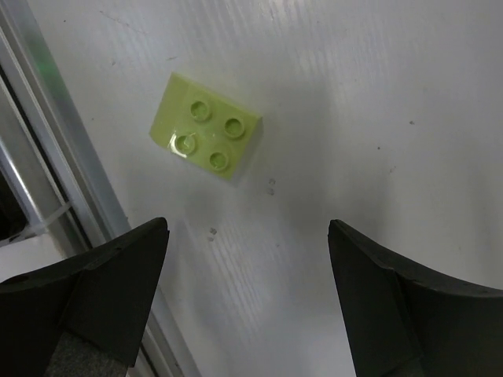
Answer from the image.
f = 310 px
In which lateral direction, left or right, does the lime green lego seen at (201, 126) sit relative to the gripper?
Left.
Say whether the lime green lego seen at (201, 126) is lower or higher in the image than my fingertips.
Higher.
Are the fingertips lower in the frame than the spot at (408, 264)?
No.
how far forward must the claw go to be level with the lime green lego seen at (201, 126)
2.6 cm.
